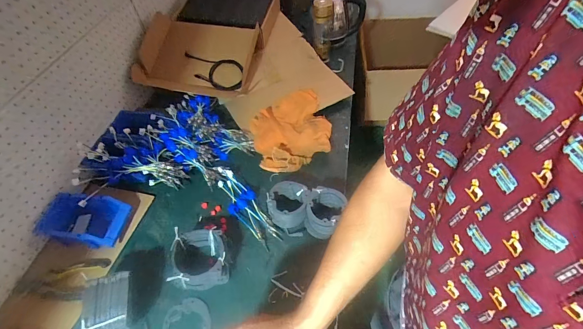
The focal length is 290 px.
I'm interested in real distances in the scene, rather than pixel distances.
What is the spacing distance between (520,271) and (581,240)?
0.040 meters

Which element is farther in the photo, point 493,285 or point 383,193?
point 383,193

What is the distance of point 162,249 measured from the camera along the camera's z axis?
2.452 ft

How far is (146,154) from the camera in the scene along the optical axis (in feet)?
2.771

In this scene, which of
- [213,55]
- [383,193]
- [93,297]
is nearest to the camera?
[383,193]

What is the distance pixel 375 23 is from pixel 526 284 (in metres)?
1.848

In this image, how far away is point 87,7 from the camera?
788 millimetres

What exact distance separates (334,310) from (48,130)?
0.806 meters

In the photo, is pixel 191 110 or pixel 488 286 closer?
pixel 488 286

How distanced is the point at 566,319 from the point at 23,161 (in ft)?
3.097

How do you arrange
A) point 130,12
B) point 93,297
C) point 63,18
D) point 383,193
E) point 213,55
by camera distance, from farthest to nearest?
point 213,55 → point 130,12 → point 63,18 → point 93,297 → point 383,193

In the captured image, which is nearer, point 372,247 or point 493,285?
point 493,285

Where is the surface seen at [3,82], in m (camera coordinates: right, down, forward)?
(-0.614, -0.174, 0.625)

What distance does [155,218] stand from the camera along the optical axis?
799 millimetres

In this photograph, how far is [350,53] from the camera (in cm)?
132.1

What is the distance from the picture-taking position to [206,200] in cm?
82.6

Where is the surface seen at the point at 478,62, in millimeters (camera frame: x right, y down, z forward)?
(130, -71, 204)

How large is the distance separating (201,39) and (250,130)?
0.436m

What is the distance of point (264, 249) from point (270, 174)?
0.232 m

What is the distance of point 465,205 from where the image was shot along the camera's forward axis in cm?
21.8

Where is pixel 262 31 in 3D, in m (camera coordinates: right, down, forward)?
(-0.108, -0.497, 1.097)

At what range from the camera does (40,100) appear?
0.704 metres

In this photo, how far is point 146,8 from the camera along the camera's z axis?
1.113 m
